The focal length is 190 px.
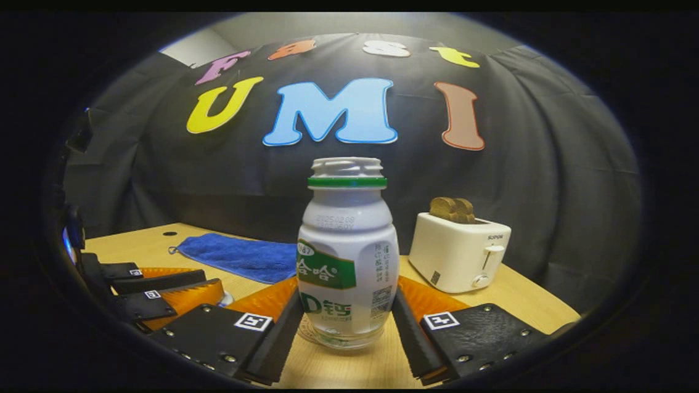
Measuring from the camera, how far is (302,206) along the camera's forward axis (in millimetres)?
483

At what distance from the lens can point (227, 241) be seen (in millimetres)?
404

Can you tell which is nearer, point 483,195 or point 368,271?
point 368,271

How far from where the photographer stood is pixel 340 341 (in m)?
0.095

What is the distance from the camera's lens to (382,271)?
91 millimetres

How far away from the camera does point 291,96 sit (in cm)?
44.6

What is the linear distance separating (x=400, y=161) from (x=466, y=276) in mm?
336

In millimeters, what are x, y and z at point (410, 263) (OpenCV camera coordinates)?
(154, 184, 416)

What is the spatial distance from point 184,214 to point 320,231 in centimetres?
82.1

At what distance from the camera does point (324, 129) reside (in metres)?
0.454

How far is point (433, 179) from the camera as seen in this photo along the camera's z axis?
1.470ft

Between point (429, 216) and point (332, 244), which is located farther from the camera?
point (429, 216)

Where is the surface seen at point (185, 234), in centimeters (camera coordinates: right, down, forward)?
(-59.3, 13.5, 45.2)

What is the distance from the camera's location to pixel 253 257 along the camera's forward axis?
35.1 centimetres

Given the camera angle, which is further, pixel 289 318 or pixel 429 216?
pixel 429 216

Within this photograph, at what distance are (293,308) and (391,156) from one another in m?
0.432

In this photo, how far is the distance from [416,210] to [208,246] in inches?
21.34
